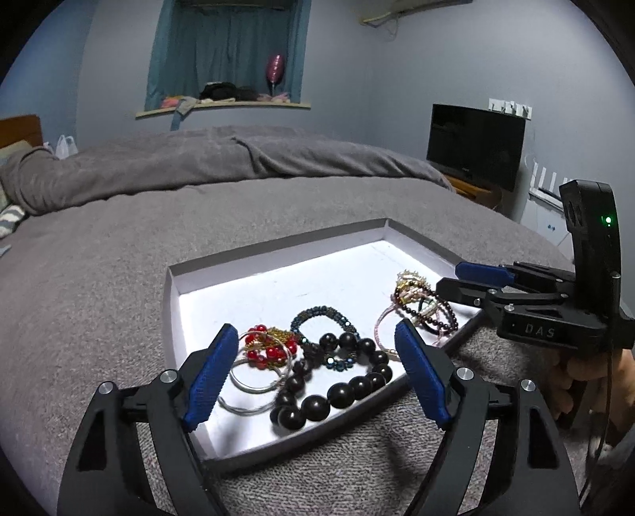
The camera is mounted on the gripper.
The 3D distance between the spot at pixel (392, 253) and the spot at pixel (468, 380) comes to 10.5 in.
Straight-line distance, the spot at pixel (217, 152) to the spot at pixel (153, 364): 25.0 in.
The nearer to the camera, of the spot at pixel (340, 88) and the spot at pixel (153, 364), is the spot at pixel (153, 364).
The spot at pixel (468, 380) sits 2.5 in from the camera.
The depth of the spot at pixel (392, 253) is 12.6 in.
